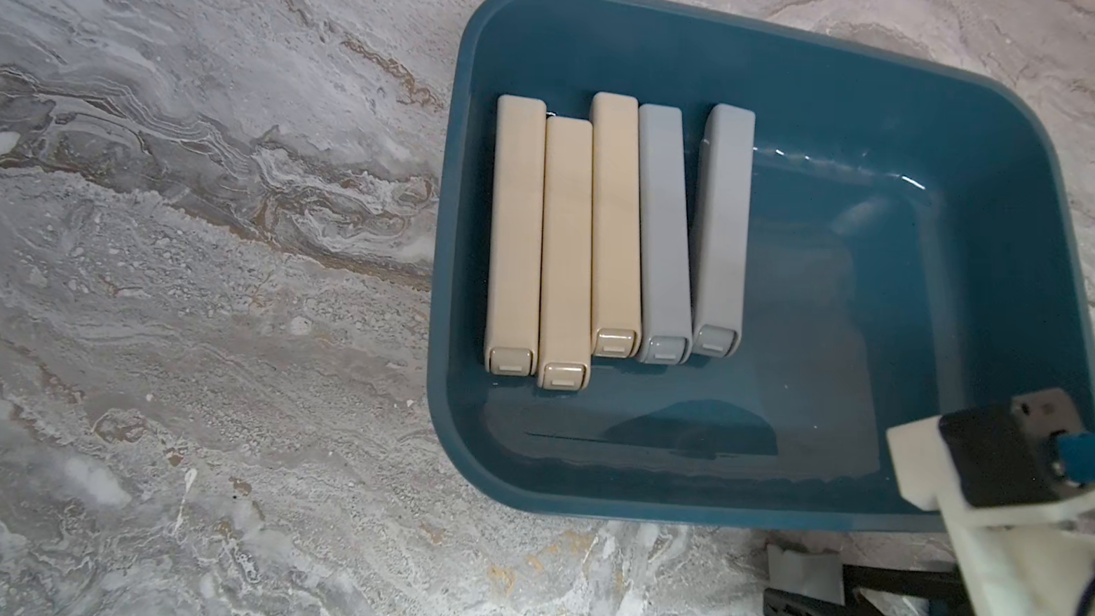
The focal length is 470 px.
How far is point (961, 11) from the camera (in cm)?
37.9
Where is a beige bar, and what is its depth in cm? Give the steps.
Position in the image: (567, 220)
Edges: (563, 389), (571, 118)
Span in the image = sqrt((571 - 563)^2 + (389 - 118)^2) = 271 px
True span ≈ 14.1 cm
Distance from the camera = focal length * true span / span in the image = 470 * 14.1 / 271 = 24.5 cm
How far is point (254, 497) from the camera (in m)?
0.236
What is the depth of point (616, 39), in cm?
24.9
